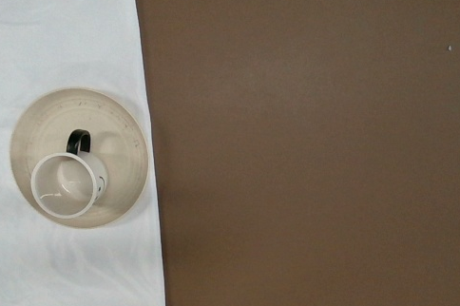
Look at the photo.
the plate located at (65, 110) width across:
22.2 centimeters
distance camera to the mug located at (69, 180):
60.7 centimeters
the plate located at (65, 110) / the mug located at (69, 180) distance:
11.2 centimeters
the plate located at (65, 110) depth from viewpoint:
58.8 centimeters
